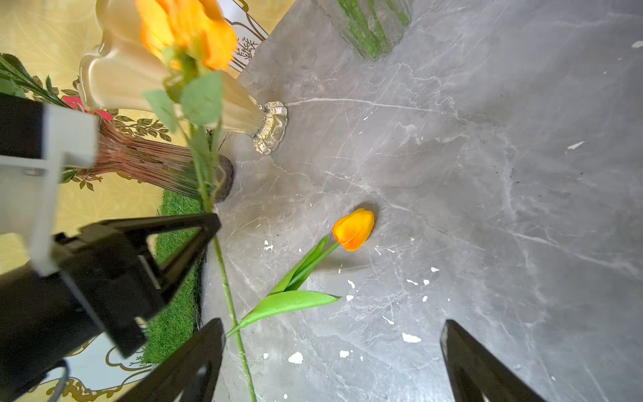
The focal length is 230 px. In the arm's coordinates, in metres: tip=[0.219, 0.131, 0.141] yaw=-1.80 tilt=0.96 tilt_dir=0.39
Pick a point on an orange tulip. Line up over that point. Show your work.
Orange tulip: pixel (351, 229)
Spot straight below the gripper: (432, 299)
Gap right in the picture ≈ -0.064 m
Gap up in the picture ≈ 0.060 m
Picture right, in the arm's axes = (cos(yaw), sin(yaw)) = (cos(-1.80), sin(-1.80)) = (-0.227, -0.974)
Picture up, in the arm's axes = (-sin(yaw), cos(yaw)) = (0.974, -0.227)
Move = gap right × picture right + gap up × picture up = -0.064 × (-0.227, -0.974) + 0.060 × (0.974, -0.227) = (0.073, 0.049) m
Goal = tip + move = (0.219, 0.131) + (0.073, 0.049) = (0.292, 0.180) m
Distance to move = √(0.073² + 0.049²) = 0.088 m
Lined up already (within 0.02 m)? 0.088 ≥ 0.02, so no
